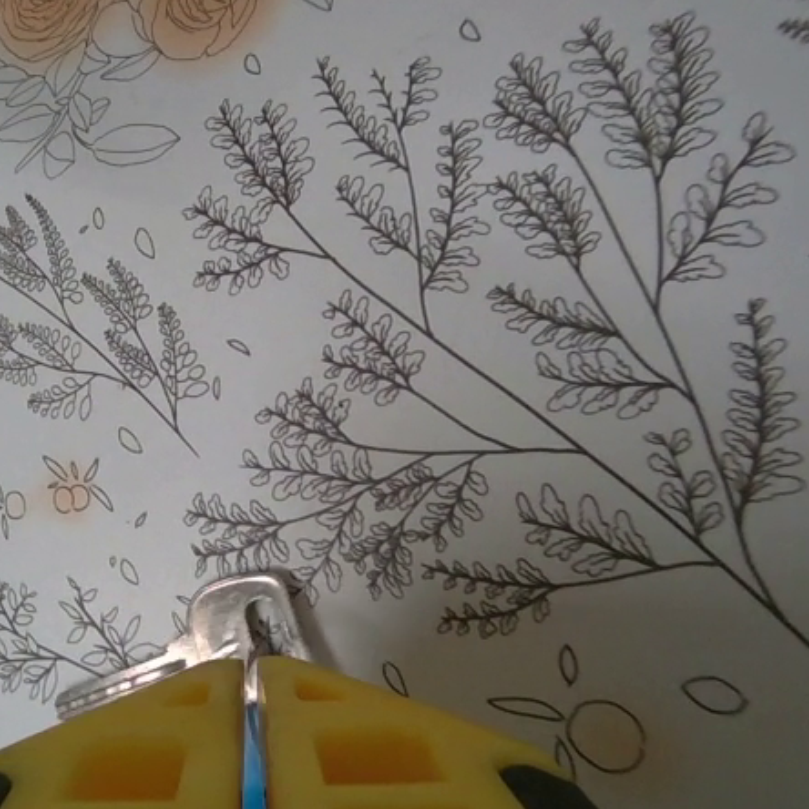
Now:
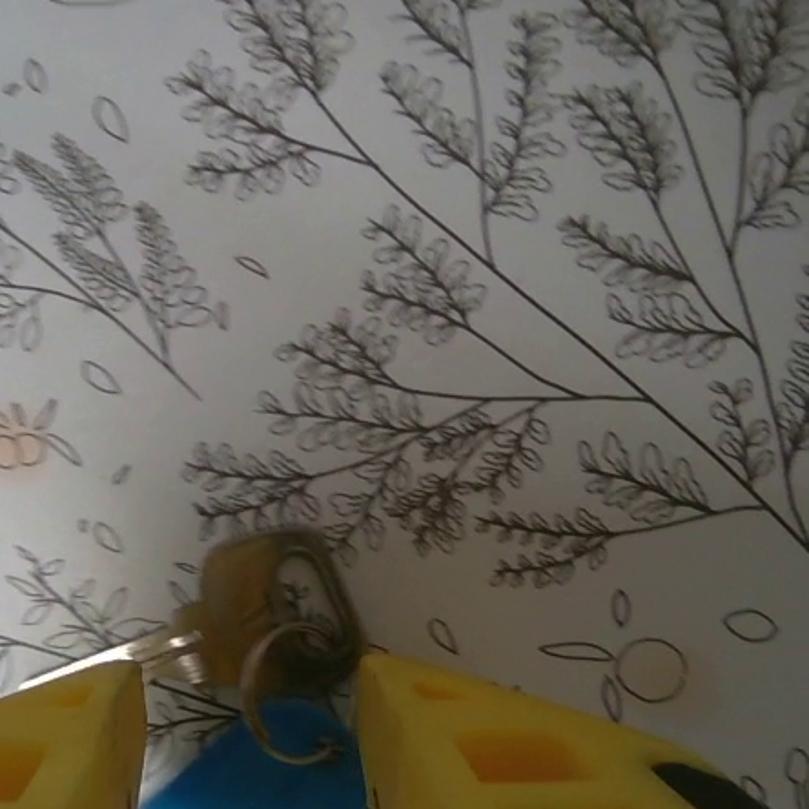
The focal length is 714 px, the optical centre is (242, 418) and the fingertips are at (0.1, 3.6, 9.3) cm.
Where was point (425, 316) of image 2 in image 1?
[374, 381]
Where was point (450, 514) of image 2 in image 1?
[400, 561]
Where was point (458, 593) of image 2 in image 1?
[408, 638]
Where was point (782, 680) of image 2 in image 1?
[757, 762]
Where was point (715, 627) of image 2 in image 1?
[673, 694]
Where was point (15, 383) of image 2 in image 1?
[73, 445]
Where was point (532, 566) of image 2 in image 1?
[477, 615]
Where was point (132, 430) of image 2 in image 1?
[149, 483]
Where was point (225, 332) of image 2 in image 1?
[217, 401]
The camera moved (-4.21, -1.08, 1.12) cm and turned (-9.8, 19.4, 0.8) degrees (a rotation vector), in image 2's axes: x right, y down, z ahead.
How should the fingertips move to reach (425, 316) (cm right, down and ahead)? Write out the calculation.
Same point in image 1: (374, 381)
Lens distortion: small
Corrected for the turn = (374, 381) rotated by (9.8, -19.4, -0.8) degrees = (128, 255)
Shift in x = 128 − 425 = -297 px
Pixels from centre = 128 − 242 = -114 px
Depth = (focal length × move right − pixels from centre × move ahead) ÷ shift = (714 × (-4.21) − (-114) × 1.12) ÷ (-297) = (-3005.94 − (-127.68)) ÷ (-297) = -2878.26 ÷ (-297) = 9.7 cm
Right of the camera = (x − centre x) × depth ÷ focal length = (425 − 242) × 9.7 ÷ 714 = 2.5 cm
Down from the camera = (y − centre y) × depth ÷ focal length = (316 − 418) × 9.7 ÷ 714 = -1.4 cm
From the fingertips = (right, down, depth) − fingertips = (2.5, -1.4, 9.7) − (0.1, 3.6, 9.3) = (2.4, -5.0, 0.4) cm
Between the fingers? no
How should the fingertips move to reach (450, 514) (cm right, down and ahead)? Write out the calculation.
Same point in image 1: (400, 561)
Lens distortion: small
Corrected for the turn = (400, 561) rotated by (9.8, -19.4, -0.8) degrees = (155, 434)
Shift in x = 155 − 450 = -295 px
Pixels from centre = 155 − 242 = -87 px
Depth = (focal length × move right − pixels from centre × move ahead) ÷ shift = (714 × (-4.21) − (-87) × 1.12) ÷ (-295) = (-3005.94 − (-97.44)) ÷ (-295) = -2908.5 ÷ (-295) = 9.9 cm
Right of the camera = (x − centre x) × depth ÷ focal length = (450 − 242) × 9.9 ÷ 714 = 2.9 cm
Down from the camera = (y − centre y) × depth ÷ focal length = (514 − 418) × 9.9 ÷ 714 = 1.3 cm
From the fingertips = (right, down, depth) − fingertips = (2.9, 1.3, 9.9) − (0.1, 3.6, 9.3) = (2.8, -2.3, 0.6) cm
Between the fingers? maybe
